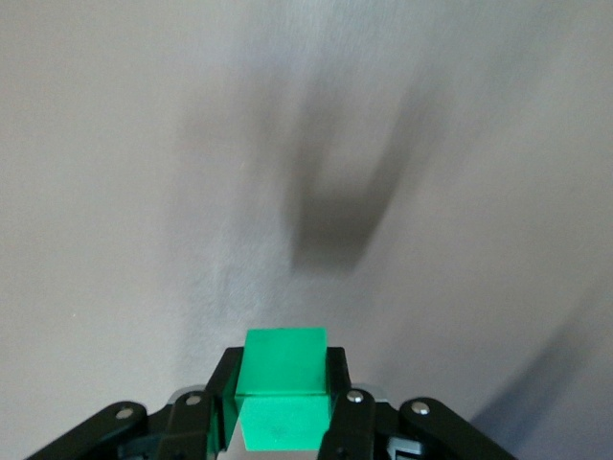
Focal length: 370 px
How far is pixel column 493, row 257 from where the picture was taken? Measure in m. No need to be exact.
0.21 m.
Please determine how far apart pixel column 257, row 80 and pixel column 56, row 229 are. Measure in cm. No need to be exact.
14 cm.
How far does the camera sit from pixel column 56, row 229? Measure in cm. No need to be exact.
21 cm.
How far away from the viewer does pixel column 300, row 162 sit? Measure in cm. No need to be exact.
19 cm.
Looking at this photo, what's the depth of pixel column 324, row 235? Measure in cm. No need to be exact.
21 cm.
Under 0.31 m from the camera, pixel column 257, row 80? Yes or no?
Yes.
